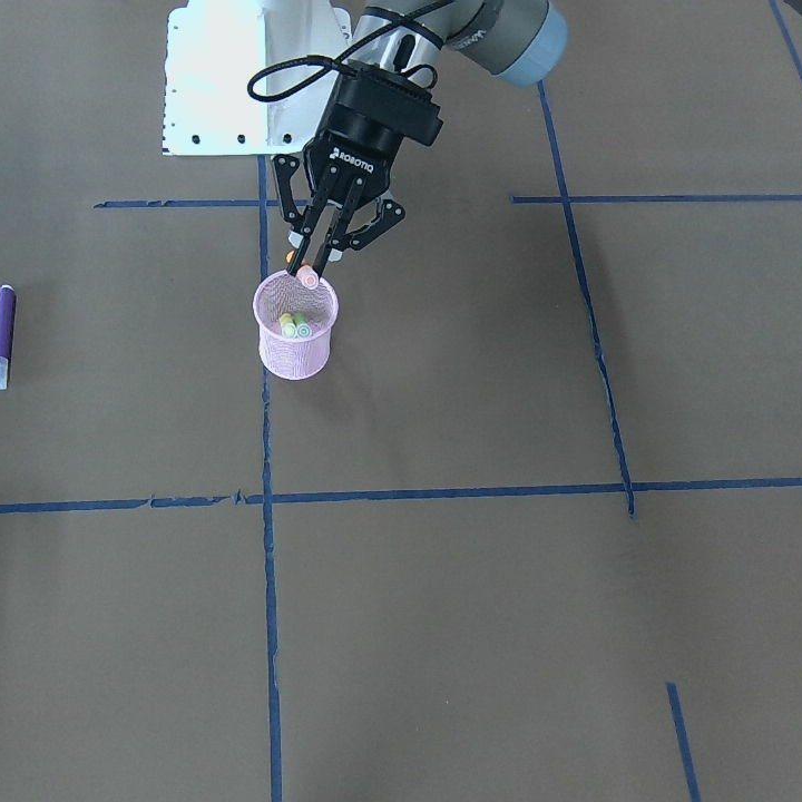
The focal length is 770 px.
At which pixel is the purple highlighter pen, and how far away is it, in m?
(6, 309), 0.908 m
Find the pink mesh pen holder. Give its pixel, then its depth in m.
(295, 332), 0.805 m
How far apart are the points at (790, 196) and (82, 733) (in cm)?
108.6
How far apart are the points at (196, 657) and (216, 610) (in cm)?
4.9
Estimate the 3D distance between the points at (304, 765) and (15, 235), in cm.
70.4
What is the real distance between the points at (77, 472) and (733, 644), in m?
0.711
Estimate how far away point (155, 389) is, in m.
0.882
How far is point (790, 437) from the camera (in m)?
0.887
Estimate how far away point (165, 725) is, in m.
0.739
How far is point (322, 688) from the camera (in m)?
0.756
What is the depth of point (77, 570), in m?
0.795
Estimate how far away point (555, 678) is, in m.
0.770
